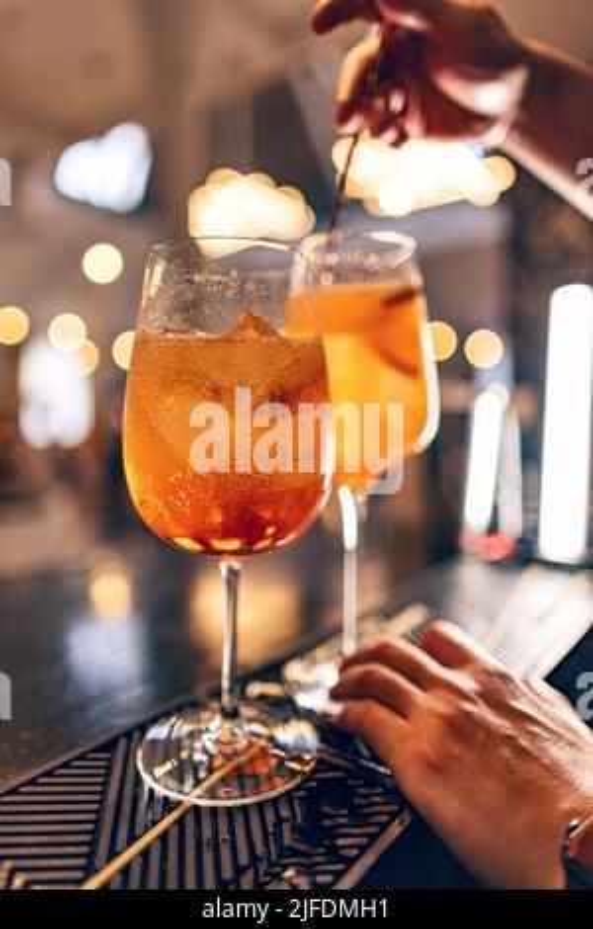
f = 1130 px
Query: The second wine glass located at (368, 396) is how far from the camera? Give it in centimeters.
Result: 55.9 centimeters.
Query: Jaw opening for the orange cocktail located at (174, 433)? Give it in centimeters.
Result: Close to 8.1 centimeters.
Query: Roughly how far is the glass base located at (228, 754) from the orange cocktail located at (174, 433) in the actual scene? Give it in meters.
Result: ~0.121 meters
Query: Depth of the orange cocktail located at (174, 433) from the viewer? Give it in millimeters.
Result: Somewhere near 418 millimeters.
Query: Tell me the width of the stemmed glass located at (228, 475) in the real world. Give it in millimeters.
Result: Just about 76 millimeters.
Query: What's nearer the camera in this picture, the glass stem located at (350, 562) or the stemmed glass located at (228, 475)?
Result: The stemmed glass is closer to the camera.
